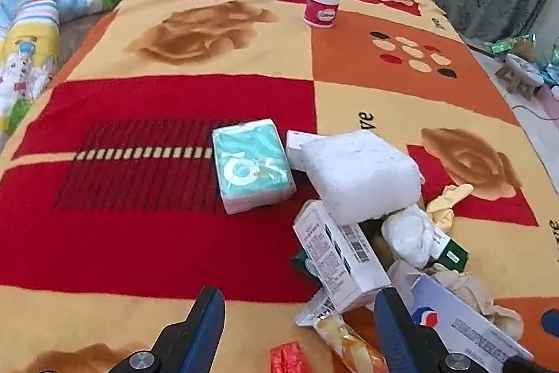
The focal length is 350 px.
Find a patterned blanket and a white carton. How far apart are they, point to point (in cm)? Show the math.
Patterned blanket: pixel (96, 229), depth ≈ 23.1 cm
White carton: pixel (351, 273), depth ≈ 20.6 cm
Gap across the image ≈ 18.8 cm
Depth gap = 23.1 − 20.6 = 2.5 cm
Distance = √(gap across the image² + depth gap²) = √(18.8² + 2.5²) = 19.0 cm
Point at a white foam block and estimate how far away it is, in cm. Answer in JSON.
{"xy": [363, 179], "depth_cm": 19.1}
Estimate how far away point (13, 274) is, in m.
0.194
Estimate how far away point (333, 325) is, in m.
0.208
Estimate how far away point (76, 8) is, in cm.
61.1
